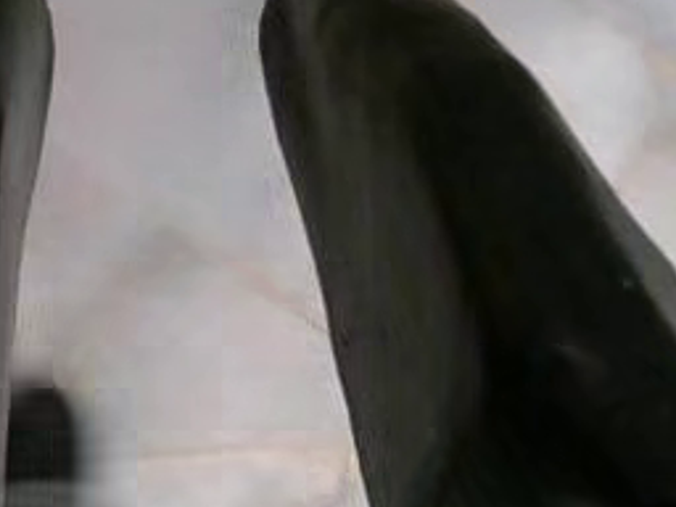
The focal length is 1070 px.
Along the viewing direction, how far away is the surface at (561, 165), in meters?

0.082 meters

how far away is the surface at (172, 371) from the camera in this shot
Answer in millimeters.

657 millimeters

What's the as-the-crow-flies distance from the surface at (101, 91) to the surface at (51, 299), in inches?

5.2 inches

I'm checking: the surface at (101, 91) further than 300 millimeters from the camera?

Yes

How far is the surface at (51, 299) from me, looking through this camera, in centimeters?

64.2 centimeters

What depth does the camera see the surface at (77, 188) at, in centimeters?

63.8 centimeters

